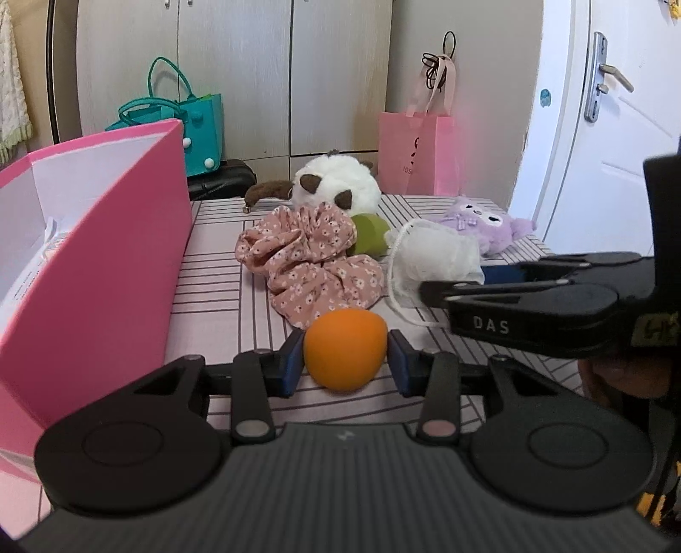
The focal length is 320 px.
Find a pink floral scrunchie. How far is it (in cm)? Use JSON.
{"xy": [311, 264], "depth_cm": 21.2}
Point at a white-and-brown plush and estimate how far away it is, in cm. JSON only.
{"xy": [336, 183], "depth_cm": 27.3}
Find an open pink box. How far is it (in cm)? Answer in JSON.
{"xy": [102, 264], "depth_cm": 10.1}
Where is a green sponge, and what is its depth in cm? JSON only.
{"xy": [370, 240], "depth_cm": 25.6}
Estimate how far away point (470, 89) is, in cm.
63.9
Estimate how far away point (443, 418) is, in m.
0.063
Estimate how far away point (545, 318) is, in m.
0.105
